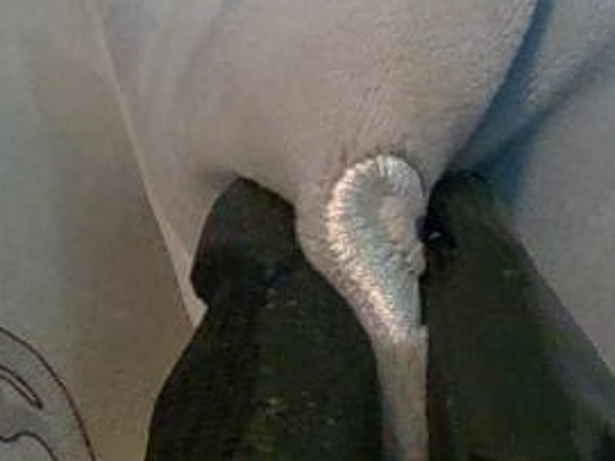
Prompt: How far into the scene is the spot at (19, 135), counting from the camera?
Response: 253 mm

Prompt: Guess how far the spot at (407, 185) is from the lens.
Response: 79 mm

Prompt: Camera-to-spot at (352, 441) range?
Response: 65 mm

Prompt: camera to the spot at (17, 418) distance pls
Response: 191 mm

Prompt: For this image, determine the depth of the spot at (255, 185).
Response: 88 mm

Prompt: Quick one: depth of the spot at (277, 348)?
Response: 69 mm

